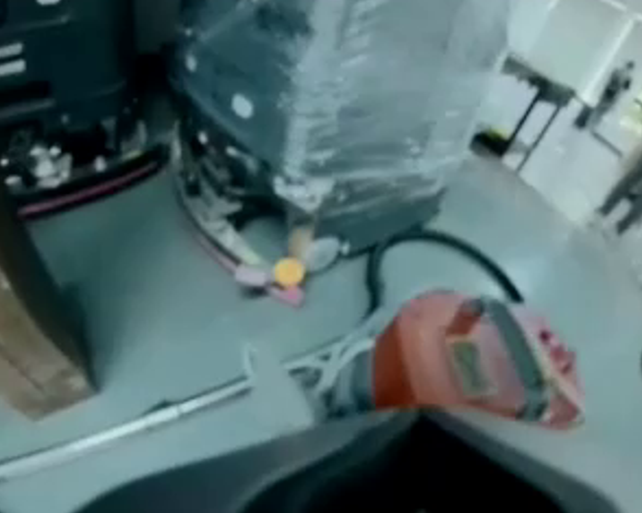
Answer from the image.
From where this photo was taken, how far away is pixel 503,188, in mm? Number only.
1481
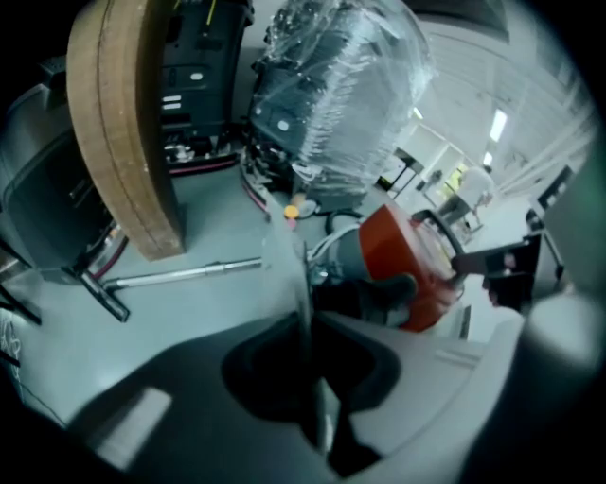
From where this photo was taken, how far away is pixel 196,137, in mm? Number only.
547
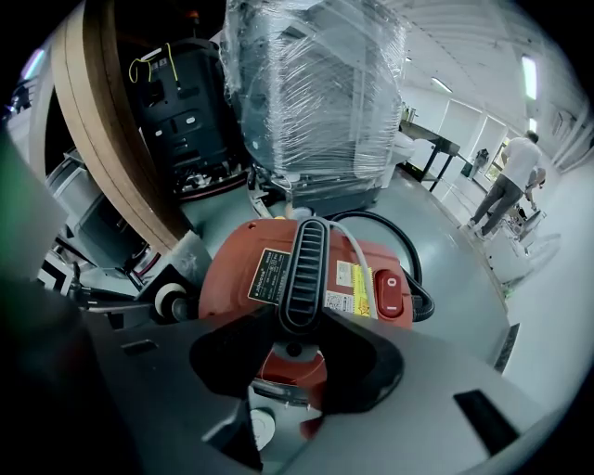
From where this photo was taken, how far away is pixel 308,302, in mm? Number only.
97
